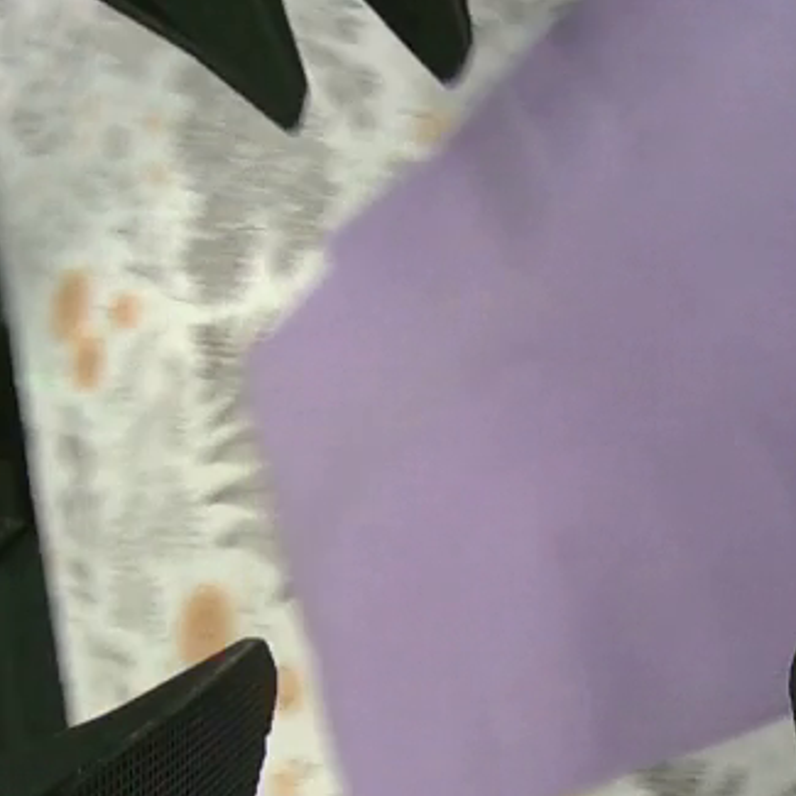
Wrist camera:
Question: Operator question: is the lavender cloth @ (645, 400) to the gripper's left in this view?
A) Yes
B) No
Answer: B

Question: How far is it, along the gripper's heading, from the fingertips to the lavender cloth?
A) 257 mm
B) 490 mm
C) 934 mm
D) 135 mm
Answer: D

